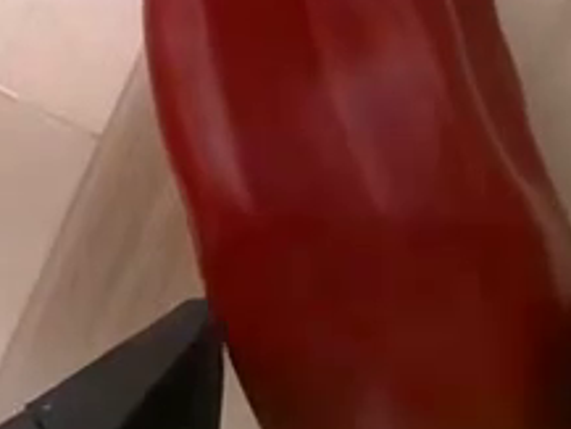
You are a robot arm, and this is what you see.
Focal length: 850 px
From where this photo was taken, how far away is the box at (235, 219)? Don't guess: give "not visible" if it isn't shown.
not visible
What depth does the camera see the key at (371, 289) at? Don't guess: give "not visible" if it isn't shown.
not visible
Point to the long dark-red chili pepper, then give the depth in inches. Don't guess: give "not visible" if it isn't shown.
(367, 238), 3.2 inches
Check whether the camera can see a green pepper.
No
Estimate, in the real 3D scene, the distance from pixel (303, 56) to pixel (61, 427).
1.5 inches
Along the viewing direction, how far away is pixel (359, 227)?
3.2 inches
